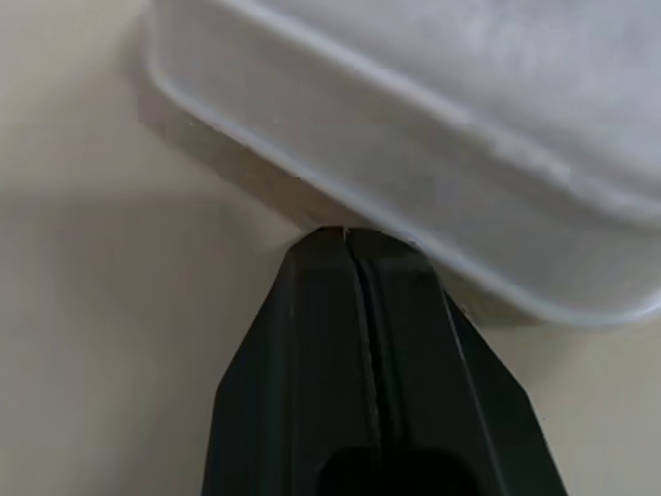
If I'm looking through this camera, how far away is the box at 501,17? Looks like 7.8 centimeters.
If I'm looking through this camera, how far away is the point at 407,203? Looks like 8.6 centimeters.
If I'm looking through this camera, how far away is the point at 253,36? Looks like 8.1 centimeters.
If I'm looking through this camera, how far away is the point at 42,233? Looks like 10.1 centimeters.
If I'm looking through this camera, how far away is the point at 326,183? Looks like 9.1 centimeters.
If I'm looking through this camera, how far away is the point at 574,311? Looks like 8.4 centimeters.
